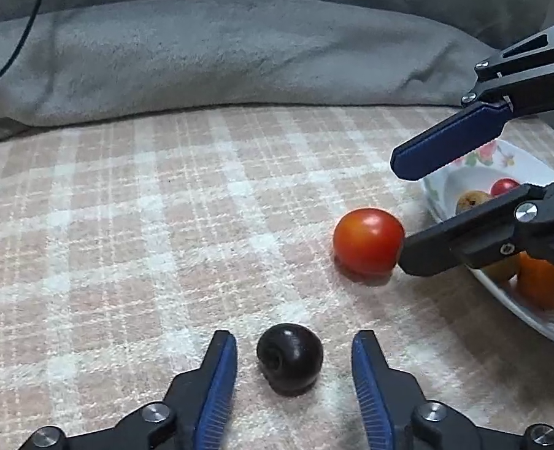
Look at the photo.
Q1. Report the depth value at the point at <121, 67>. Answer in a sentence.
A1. The point at <121, 67> is at a depth of 20.6 cm.

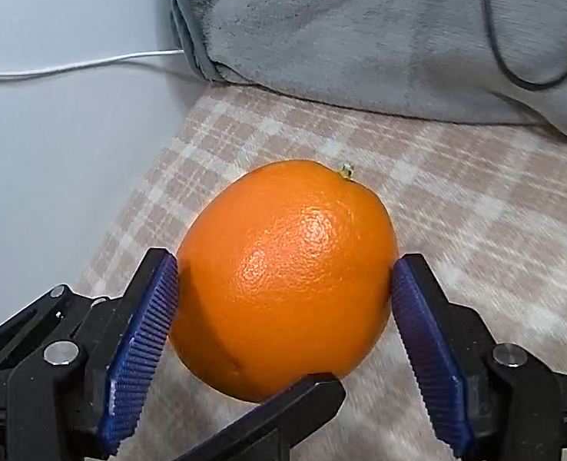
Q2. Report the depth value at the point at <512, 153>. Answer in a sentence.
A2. The point at <512, 153> is at a depth of 20.6 cm.

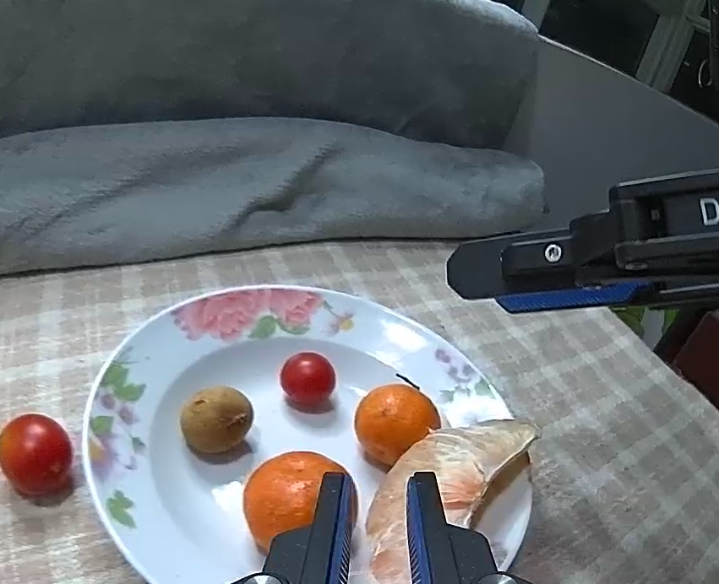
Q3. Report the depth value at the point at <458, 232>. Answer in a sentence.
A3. The point at <458, 232> is at a depth of 42.1 cm.

